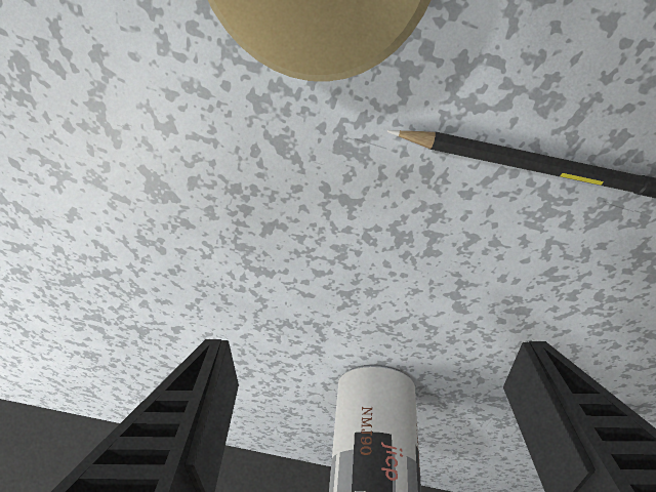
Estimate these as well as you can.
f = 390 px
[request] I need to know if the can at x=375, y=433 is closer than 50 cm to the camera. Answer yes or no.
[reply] yes
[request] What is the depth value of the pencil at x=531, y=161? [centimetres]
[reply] 19.5
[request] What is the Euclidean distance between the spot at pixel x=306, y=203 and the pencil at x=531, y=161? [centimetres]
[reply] 12.5
